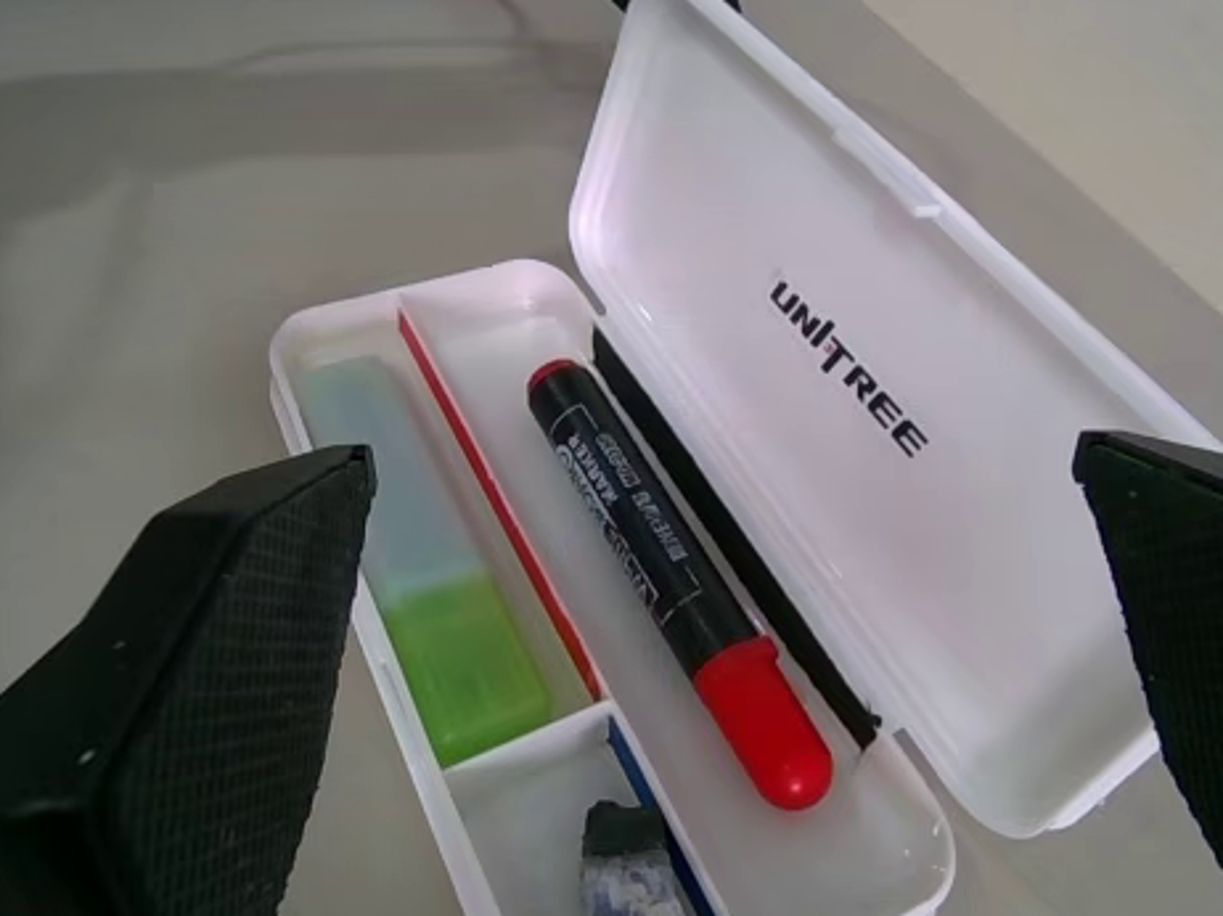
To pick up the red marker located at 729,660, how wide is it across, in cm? 1.6 centimeters.
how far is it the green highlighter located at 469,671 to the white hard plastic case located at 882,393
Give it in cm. 10.2 centimeters.
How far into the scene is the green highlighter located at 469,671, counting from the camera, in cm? 20.8 centimeters.
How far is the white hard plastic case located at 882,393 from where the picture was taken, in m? 0.220 meters.
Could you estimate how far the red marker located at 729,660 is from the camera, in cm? 20.9 centimeters.
